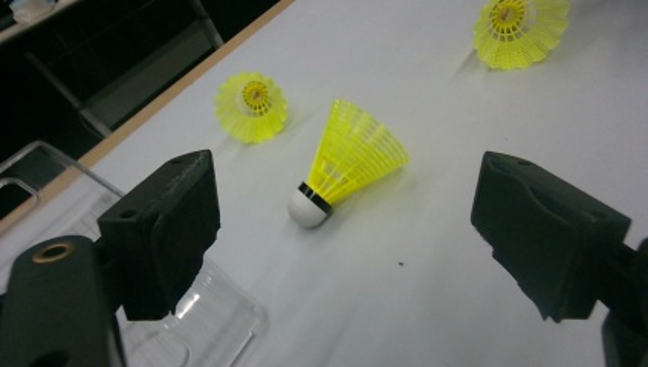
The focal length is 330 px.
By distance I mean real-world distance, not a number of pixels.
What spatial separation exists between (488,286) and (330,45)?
336 millimetres

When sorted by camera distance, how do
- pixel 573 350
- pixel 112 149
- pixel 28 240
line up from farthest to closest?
1. pixel 112 149
2. pixel 28 240
3. pixel 573 350

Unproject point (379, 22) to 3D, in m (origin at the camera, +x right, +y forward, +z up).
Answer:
(0.071, 0.406, 0.198)

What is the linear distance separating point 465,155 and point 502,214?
149mm

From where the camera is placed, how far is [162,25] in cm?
170.2

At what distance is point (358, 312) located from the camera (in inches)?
7.00

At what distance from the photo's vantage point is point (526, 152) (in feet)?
0.69

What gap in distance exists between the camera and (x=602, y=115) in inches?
8.33

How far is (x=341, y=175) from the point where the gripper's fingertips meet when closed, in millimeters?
98

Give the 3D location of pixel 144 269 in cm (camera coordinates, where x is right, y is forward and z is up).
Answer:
(-3.8, 7.0, -1.8)

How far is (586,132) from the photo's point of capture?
0.679 ft

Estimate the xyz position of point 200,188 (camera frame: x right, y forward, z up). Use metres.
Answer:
(-0.033, 0.090, -0.002)

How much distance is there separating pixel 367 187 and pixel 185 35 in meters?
1.91

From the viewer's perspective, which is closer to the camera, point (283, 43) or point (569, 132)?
point (569, 132)

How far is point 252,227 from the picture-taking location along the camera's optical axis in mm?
245

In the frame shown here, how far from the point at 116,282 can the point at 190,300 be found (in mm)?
164

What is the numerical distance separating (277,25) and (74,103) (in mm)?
1369

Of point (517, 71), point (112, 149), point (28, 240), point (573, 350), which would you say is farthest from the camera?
point (112, 149)

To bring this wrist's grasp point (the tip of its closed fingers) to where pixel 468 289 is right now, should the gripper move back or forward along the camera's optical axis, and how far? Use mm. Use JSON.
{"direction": "forward", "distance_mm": 55}

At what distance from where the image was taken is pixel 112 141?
465mm

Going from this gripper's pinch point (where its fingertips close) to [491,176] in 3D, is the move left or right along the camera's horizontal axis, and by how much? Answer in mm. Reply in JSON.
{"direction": "right", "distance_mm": 35}

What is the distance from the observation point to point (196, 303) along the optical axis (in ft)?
0.70

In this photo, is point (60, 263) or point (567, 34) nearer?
point (60, 263)

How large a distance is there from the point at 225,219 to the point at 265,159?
0.07 metres

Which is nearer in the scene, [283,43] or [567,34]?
[567,34]

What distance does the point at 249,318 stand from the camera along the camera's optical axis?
0.20 m

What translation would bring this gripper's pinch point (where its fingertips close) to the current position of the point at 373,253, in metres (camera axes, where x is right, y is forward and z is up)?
(0.020, 0.086, -0.036)
